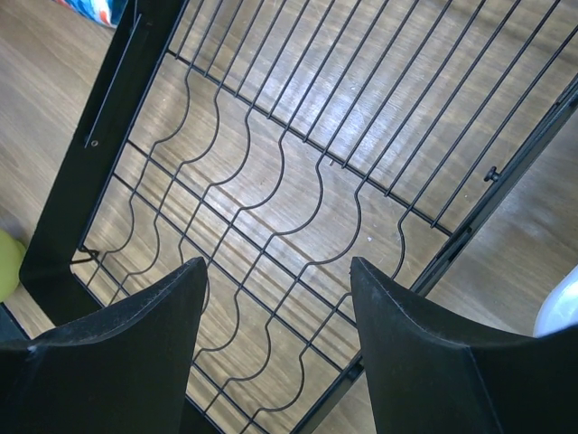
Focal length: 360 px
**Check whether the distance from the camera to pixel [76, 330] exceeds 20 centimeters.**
no

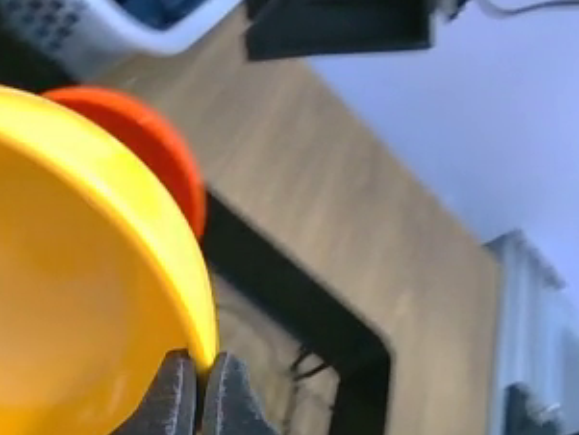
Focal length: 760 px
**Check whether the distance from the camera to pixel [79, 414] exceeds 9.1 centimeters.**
yes

